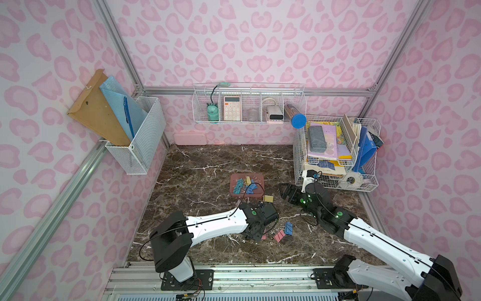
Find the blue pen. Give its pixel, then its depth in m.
(125, 104), 0.657 m
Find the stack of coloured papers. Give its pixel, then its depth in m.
(326, 139), 0.948 m
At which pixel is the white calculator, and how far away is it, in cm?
(232, 109), 96.9 cm
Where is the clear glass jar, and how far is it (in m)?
(253, 115), 0.971 m
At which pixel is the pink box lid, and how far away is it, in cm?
(184, 137), 119.7 cm
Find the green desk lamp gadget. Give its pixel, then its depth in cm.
(212, 108), 92.0 cm
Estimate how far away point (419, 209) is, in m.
0.764
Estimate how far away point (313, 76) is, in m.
0.935
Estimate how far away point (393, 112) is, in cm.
88.7
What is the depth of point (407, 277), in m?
0.435
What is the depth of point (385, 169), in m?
0.953
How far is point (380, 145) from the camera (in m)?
0.927
